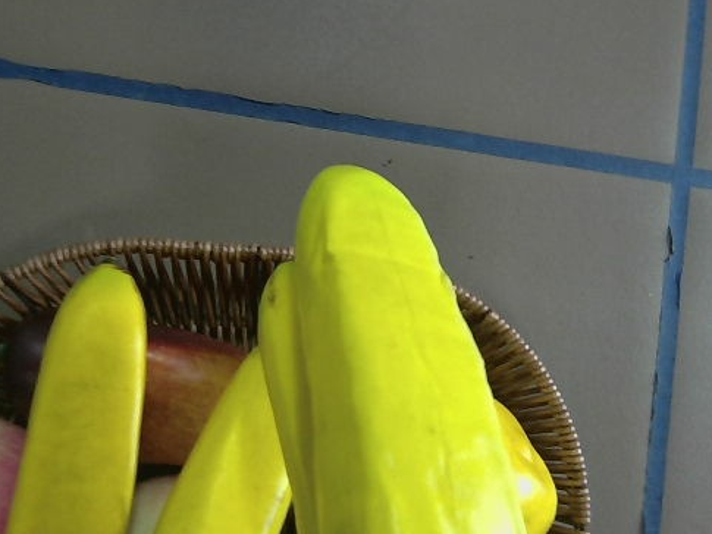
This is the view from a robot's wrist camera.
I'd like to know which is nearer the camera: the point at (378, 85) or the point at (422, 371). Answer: point at (422, 371)
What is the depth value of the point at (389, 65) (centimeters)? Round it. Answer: 36
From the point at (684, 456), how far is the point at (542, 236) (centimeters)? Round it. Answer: 14
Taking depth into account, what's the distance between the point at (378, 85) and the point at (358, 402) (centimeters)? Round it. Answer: 26
